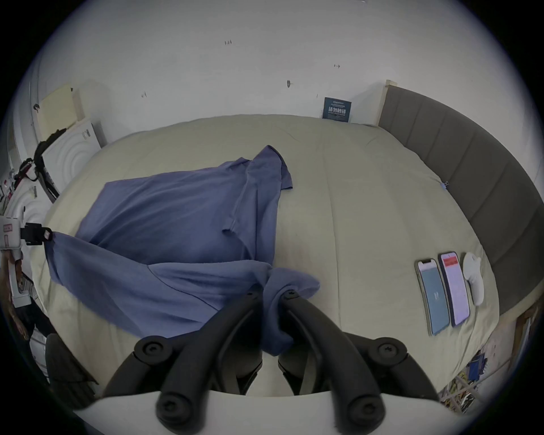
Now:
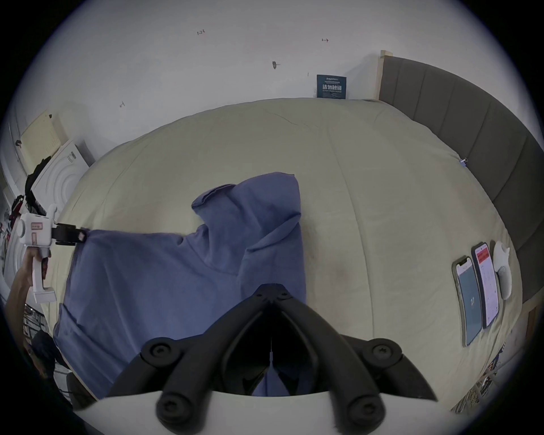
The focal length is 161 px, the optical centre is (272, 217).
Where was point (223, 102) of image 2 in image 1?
[238, 110]
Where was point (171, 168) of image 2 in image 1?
[190, 161]
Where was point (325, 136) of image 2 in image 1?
[320, 152]
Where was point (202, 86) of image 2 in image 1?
[221, 93]
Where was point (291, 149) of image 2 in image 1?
[291, 159]
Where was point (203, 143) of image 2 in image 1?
[219, 145]
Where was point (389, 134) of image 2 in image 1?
[377, 156]
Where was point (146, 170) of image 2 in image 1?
[166, 159]
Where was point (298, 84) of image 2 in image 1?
[307, 104]
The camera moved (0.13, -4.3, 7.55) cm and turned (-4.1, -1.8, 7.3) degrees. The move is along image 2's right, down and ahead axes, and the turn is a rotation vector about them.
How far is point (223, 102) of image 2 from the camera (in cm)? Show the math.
Match in image 1: (238, 110)
Lens distortion: too large to triangulate
Estimated depth ≈ 71.9 cm
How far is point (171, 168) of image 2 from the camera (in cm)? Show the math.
Match in image 1: (190, 161)
Lens distortion: too large to triangulate
Estimated depth ≈ 32.6 cm
